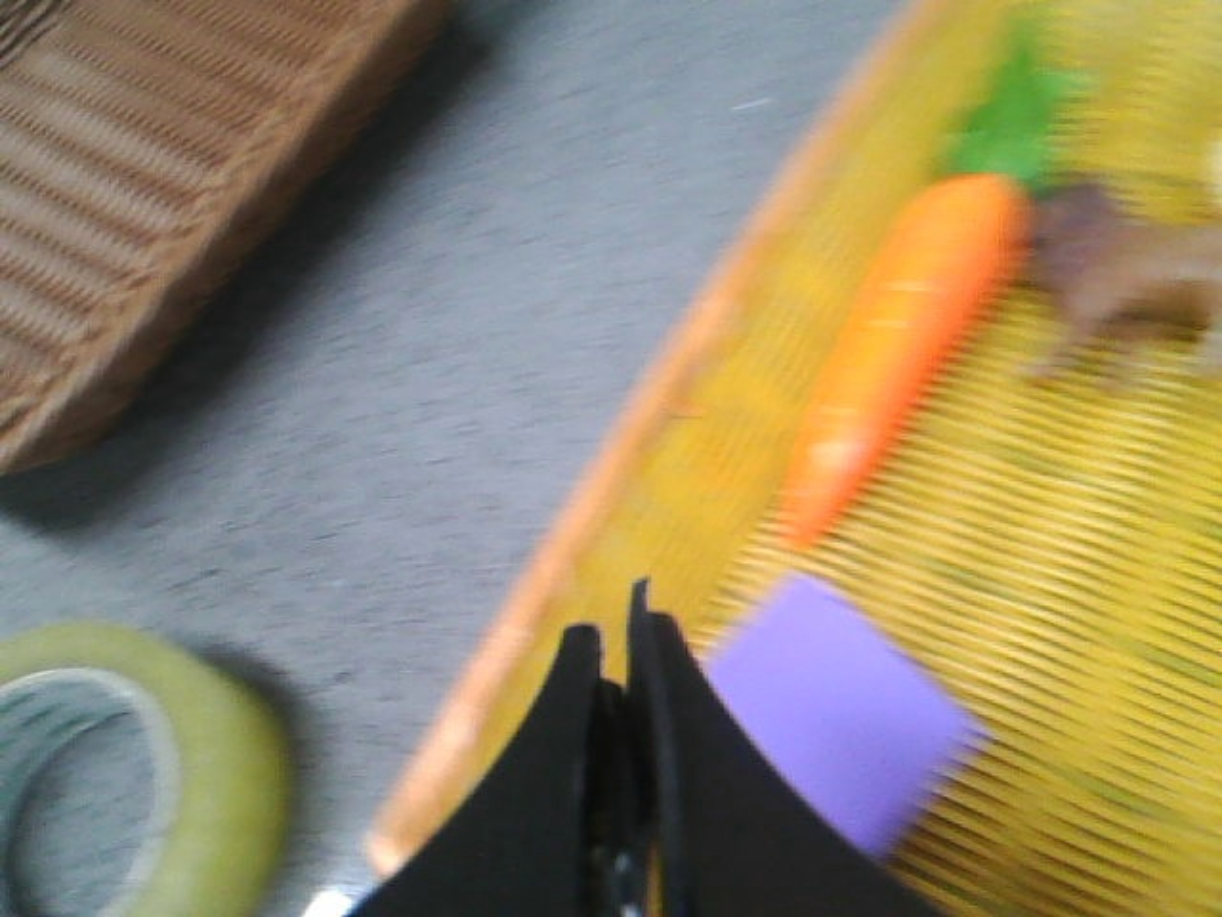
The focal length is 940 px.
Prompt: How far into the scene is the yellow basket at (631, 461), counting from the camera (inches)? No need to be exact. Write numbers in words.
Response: eleven inches

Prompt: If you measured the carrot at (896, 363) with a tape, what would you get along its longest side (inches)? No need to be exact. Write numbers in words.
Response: seven inches

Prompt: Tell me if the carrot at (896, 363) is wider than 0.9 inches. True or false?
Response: true

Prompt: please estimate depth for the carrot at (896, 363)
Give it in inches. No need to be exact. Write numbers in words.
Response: twelve inches

